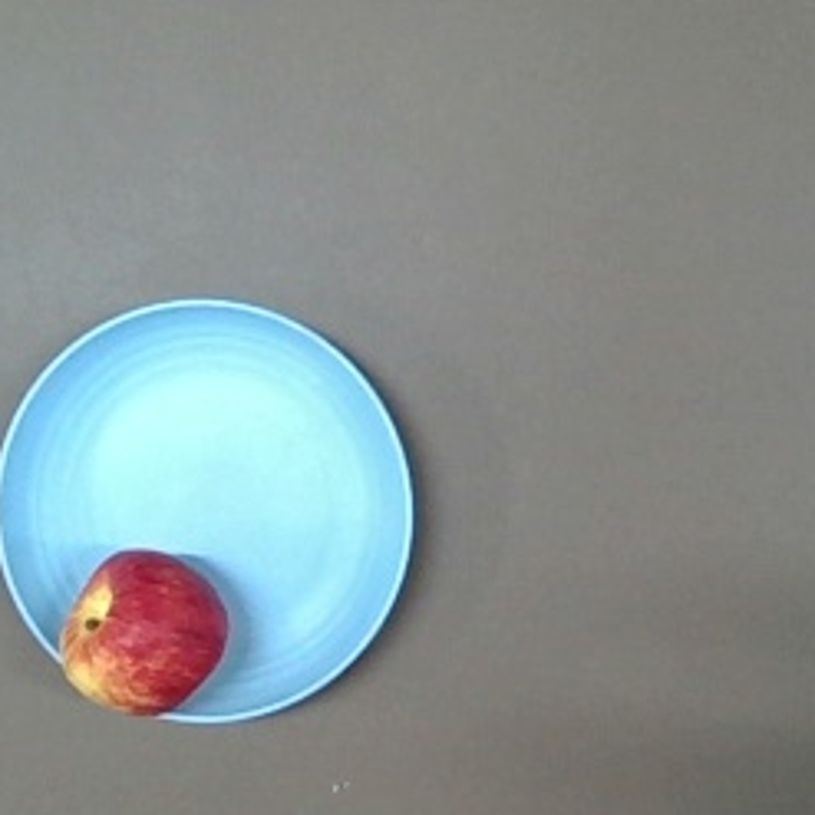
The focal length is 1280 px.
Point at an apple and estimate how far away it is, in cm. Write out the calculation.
Pixel: (146, 635)
Edge pixels: (107, 705), (185, 563)
Span in pixels = sqrt((185 - 107)**2 + (705 - 563)**2) = 162 px
Actual span ~ 7.2 cm
Depth = focal length * actual span / span in pixels = 1280 * 7.2 / 162 = 56.9 cm
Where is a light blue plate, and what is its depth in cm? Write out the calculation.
Pixel: (206, 430)
Edge pixels: (20, 405), (391, 607)
Span in pixels = sqrt((391 - 20)**2 + (607 - 405)**2) = 422 px
Actual span ~ 20.1 cm
Depth = focal length * actual span / span in pixels = 1280 * 20.1 / 422 = 61.0 cm
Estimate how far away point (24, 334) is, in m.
0.625
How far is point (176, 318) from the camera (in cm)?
60.5
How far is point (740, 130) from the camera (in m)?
0.603
